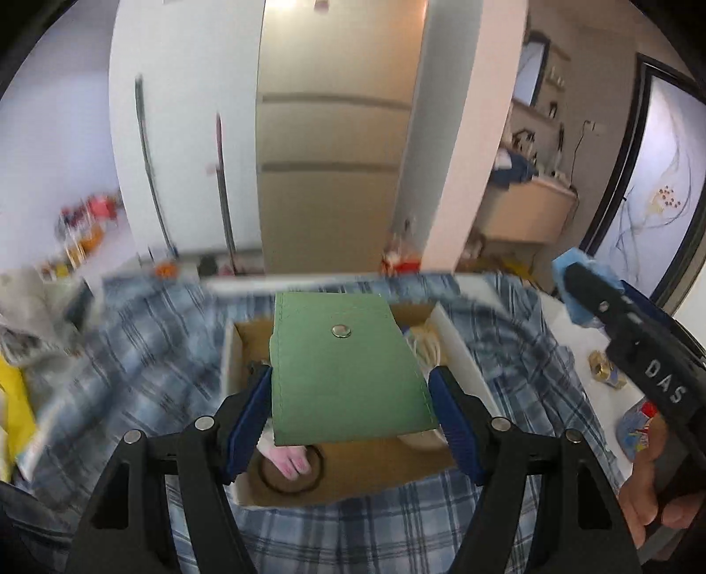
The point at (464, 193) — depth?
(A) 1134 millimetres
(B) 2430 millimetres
A
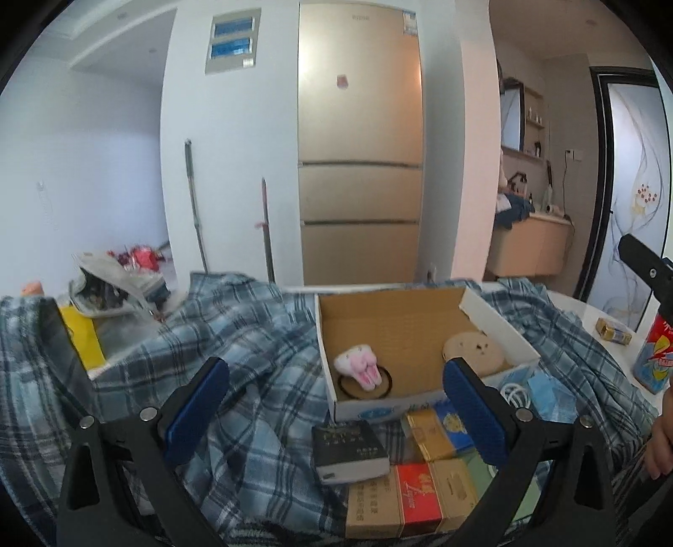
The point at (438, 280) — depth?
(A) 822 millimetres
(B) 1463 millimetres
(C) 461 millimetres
B
